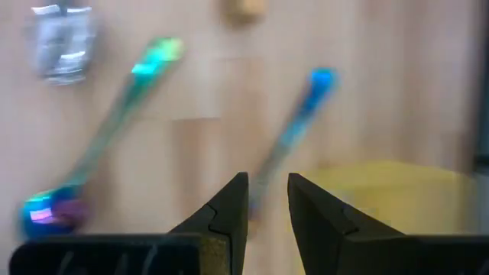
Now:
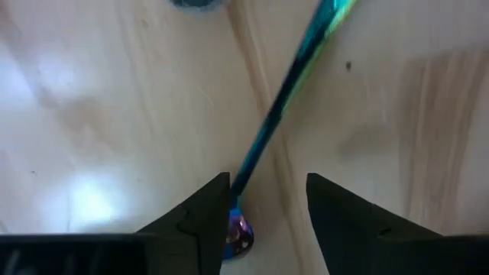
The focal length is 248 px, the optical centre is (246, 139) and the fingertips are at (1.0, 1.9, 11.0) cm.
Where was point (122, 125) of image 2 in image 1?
out of view
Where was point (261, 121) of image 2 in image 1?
[92, 135]
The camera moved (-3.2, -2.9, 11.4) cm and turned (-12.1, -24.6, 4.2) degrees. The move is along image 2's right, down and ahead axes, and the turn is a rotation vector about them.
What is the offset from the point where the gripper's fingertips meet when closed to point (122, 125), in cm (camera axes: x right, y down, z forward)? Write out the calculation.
In image 1: out of view, so can't triangulate
Estimated depth ≈ 13.0 cm
Right of the camera = (x - centre x) · depth / focal length = (122 - 246) · 13.0 / 248 = -6.5 cm
Down from the camera = (y - centre y) · depth / focal length = (125 - 139) · 13.0 / 248 = -0.7 cm
From the fingertips = (right, down, depth) - fingertips = (-6.5, -0.7, 13.0) - (1.0, 1.9, 11.0) = (-7.5, -2.6, 2.0) cm
Between the fingers? no
